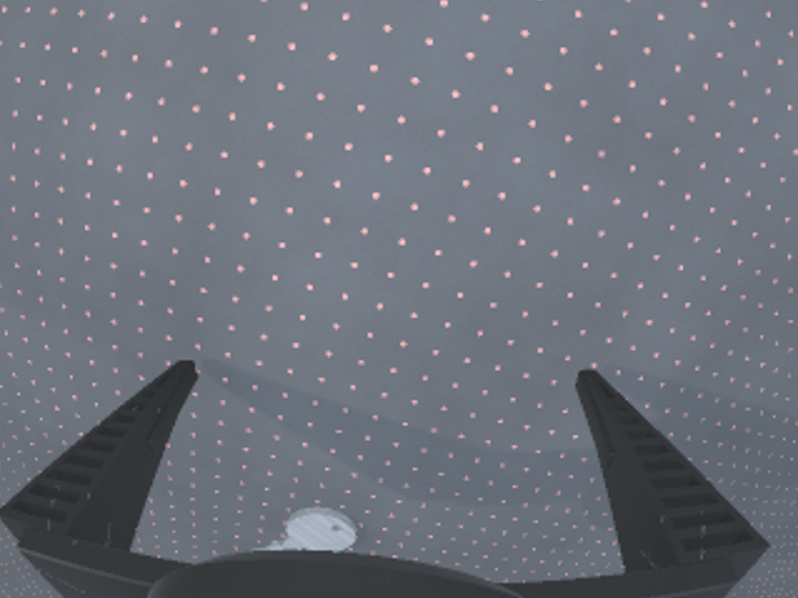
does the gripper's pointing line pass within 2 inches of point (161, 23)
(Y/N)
N
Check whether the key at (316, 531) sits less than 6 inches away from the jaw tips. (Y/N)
Y
